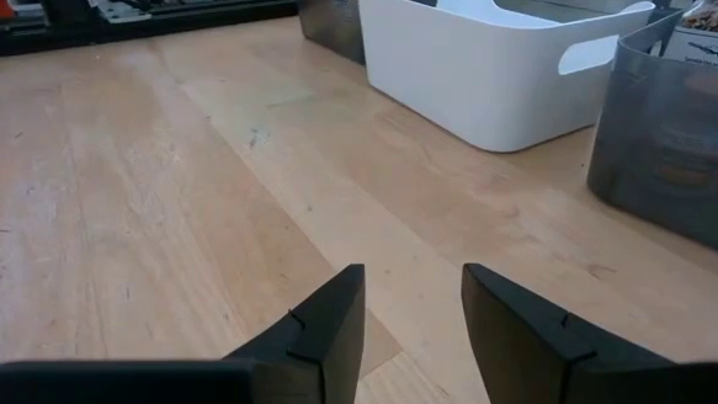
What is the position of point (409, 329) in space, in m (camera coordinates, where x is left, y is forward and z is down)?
(-0.020, 0.156, 0.051)

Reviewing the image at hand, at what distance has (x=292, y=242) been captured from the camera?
0.200 metres

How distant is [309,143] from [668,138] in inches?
8.19

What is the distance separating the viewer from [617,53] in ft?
0.618

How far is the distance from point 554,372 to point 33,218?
26.4 centimetres

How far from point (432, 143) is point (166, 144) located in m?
0.189

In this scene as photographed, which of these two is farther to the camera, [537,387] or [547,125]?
[547,125]

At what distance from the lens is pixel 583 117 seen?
0.910 feet

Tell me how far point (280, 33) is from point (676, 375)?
57.5cm

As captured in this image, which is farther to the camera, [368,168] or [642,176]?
[368,168]

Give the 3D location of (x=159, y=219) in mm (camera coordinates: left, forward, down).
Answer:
(108, 218, 10)

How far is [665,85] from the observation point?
0.169 metres

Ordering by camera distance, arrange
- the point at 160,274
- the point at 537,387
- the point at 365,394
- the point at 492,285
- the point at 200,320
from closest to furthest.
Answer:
the point at 537,387
the point at 492,285
the point at 365,394
the point at 200,320
the point at 160,274

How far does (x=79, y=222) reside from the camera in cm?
21.8

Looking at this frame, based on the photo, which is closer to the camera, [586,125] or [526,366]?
[526,366]

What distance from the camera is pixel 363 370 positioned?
143 millimetres

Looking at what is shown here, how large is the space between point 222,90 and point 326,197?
0.676 ft

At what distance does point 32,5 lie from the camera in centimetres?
51.6

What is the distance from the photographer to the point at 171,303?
170 mm

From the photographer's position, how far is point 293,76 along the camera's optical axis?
400mm

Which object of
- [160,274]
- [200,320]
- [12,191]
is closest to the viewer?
[200,320]

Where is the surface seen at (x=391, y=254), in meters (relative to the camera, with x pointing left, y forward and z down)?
(-0.016, 0.191, 0.025)

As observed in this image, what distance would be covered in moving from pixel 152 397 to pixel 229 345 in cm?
12.7
